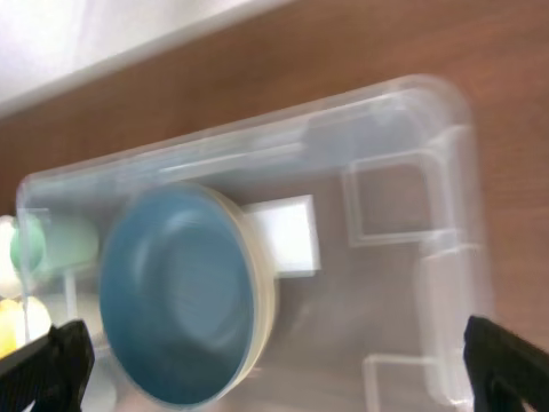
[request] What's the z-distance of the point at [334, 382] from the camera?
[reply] 34.7 cm
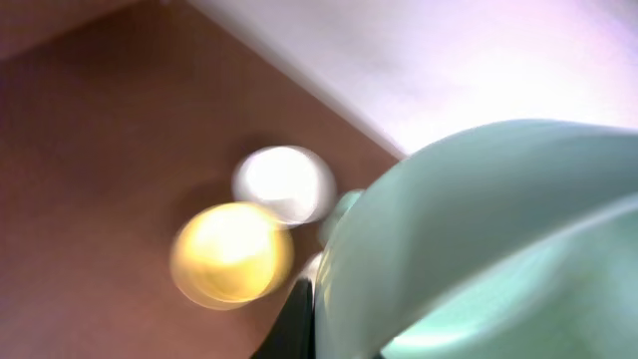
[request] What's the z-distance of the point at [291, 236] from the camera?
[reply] 48.8 cm
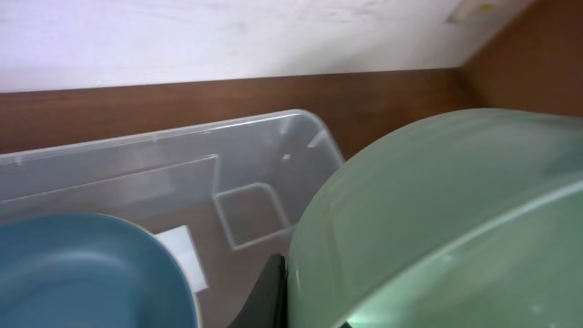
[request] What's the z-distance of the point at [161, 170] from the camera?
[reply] 26.1 cm
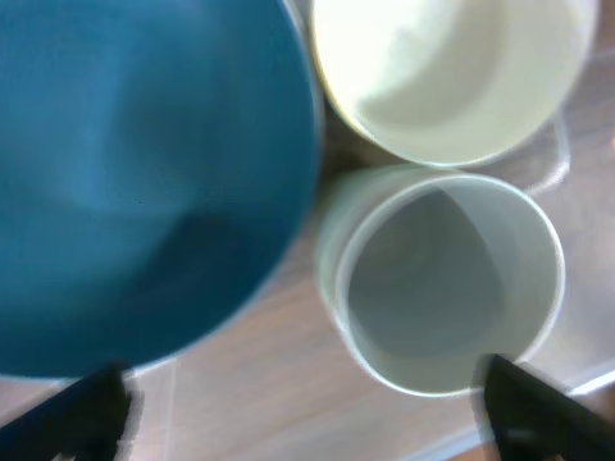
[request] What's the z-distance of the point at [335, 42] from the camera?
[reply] 19.2 cm
